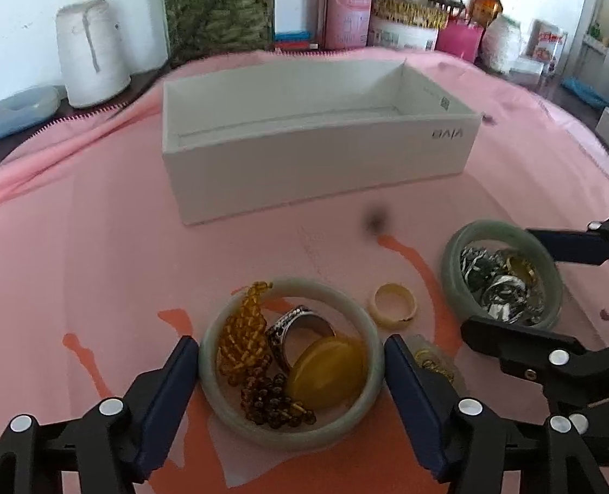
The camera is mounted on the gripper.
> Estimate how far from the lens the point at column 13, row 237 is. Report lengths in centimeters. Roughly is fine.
15 centimeters
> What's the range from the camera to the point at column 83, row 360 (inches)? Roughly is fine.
5 inches
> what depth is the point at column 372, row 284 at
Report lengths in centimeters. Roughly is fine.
15 centimeters
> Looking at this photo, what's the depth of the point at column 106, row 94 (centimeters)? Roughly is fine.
27 centimeters
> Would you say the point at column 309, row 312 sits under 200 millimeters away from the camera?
yes
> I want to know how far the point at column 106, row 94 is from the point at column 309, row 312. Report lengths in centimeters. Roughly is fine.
31 centimeters
